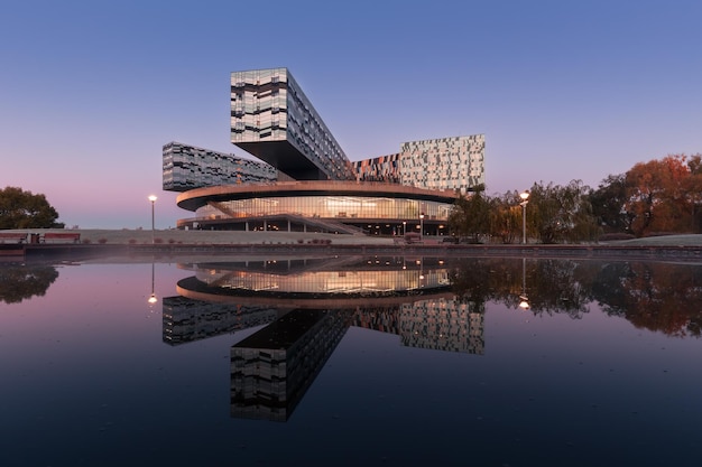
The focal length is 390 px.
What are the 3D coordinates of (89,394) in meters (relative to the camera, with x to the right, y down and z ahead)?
(-3.48, 2.15, 5.24)

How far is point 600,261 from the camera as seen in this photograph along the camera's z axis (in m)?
29.0

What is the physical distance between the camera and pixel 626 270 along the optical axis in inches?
876

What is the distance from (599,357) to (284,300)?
8.26 m

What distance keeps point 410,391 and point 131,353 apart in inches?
199

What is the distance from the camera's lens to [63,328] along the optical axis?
8812 millimetres

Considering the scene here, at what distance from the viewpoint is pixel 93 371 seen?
6.17 meters

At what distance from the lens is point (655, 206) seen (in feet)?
224

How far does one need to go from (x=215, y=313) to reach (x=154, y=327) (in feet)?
5.39

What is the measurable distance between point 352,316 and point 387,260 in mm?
21677

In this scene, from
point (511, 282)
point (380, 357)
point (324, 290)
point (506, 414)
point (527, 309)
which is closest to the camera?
point (506, 414)

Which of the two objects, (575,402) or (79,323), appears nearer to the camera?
(575,402)

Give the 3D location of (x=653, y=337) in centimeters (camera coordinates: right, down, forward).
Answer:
(620, 214, 809)

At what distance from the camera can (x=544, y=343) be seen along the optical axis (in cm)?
777

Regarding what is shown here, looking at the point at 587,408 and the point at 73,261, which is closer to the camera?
the point at 587,408

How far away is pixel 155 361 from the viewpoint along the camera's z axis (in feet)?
21.9

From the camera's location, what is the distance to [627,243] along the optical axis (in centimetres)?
4975

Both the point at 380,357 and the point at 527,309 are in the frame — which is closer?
the point at 380,357

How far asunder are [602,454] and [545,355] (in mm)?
3331

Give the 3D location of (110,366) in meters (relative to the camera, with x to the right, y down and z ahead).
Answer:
(-3.90, 2.16, 6.39)

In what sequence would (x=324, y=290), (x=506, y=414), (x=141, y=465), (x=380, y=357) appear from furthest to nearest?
(x=324, y=290) → (x=380, y=357) → (x=506, y=414) → (x=141, y=465)

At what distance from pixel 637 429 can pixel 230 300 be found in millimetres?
10270

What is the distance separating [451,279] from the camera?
17734mm
